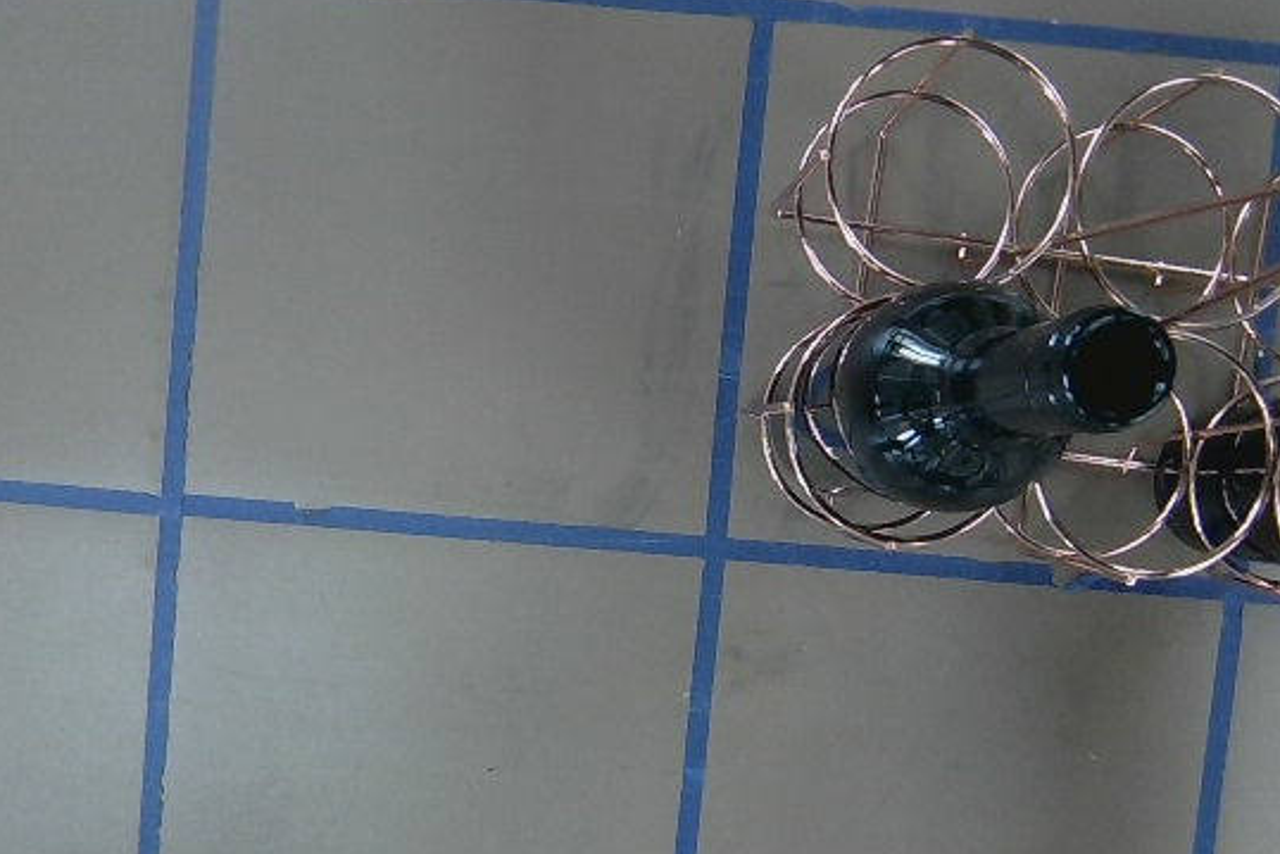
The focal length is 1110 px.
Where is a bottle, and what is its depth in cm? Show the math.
Position in the image: (960, 393)
Opposite edges: (934, 286), (1047, 468)
Span in the image = √((1047 - 934)² + (468 - 286)²) = 214 px
True span ≈ 6.4 cm
Depth = focal length · true span / span in the image = 1110 · 6.4 / 214 = 33.2 cm
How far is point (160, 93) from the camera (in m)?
0.485
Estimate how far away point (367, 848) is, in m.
0.507
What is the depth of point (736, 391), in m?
0.495
